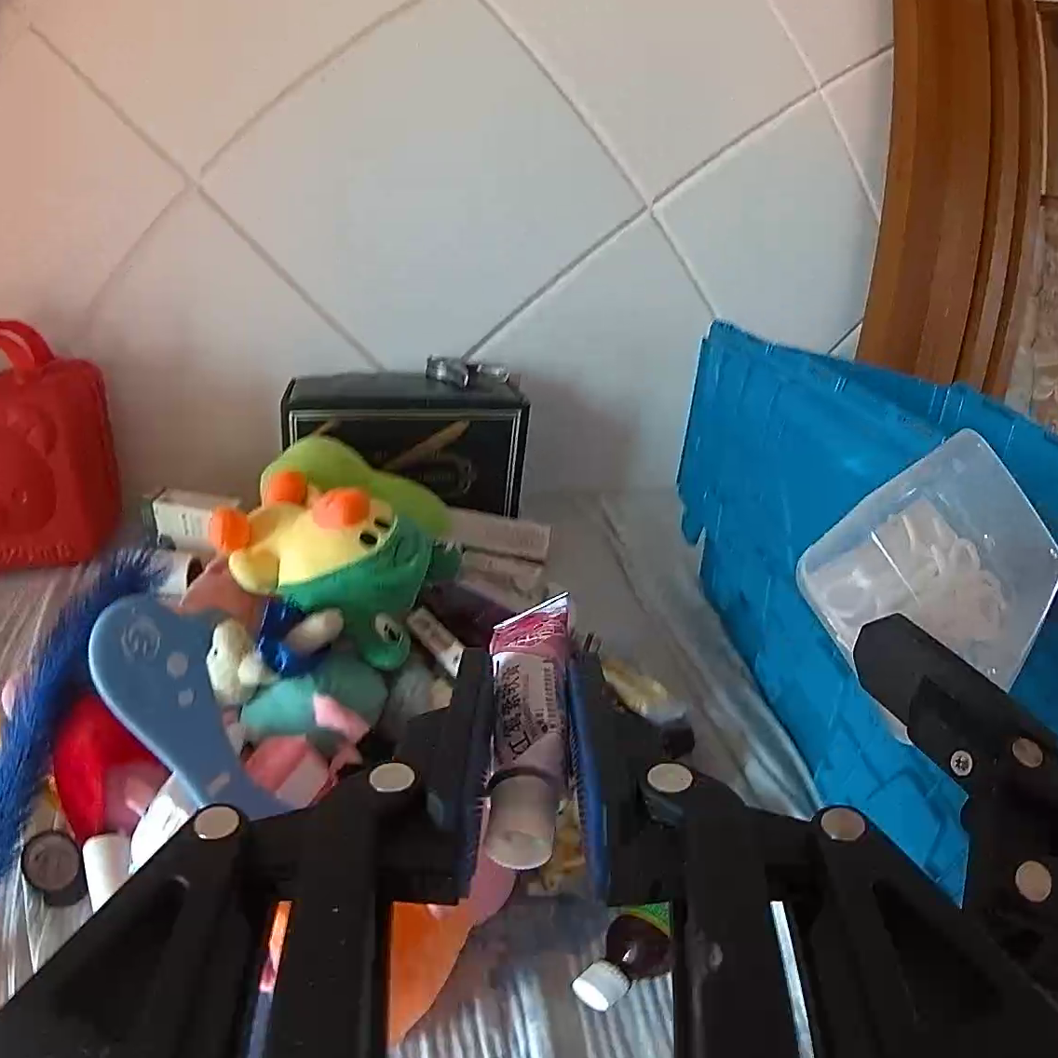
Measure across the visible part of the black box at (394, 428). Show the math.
Physical span ≈ 27.7 cm
Edge pixels: (281, 409), (525, 450)
Apparent span = √((525 - 281)² + (450 - 409)²) = 247 px
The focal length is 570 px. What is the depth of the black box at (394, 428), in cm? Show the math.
Depth = focal length · physical span / apparent span = 570 · 27.7 / 247 = 63.9 cm
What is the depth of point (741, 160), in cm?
68.7
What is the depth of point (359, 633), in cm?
36.8
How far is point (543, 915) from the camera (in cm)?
30.0
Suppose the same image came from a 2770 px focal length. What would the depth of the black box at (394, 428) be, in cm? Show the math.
Depth = focal length · physical span / apparent span = 2770 · 27.7 / 247 = 310.6 cm
